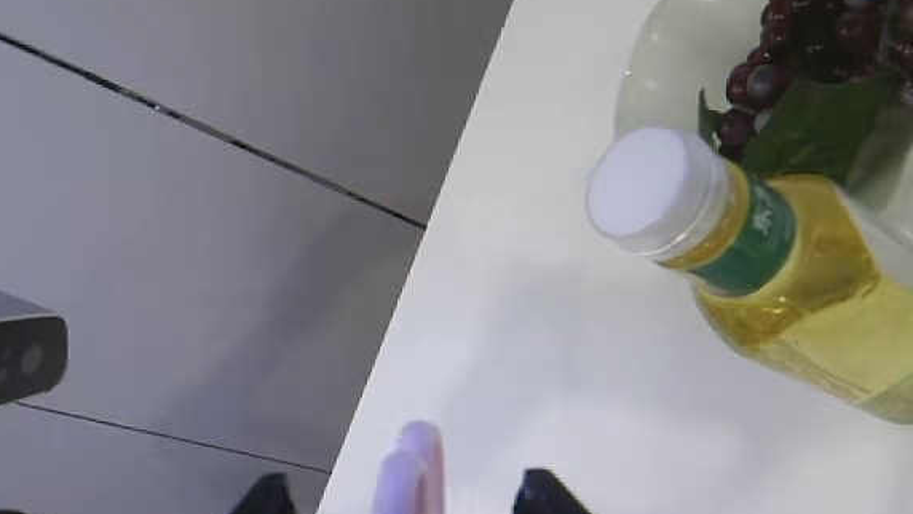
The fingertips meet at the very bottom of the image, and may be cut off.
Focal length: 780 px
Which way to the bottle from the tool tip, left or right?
right

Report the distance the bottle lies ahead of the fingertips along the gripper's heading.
0.147 m

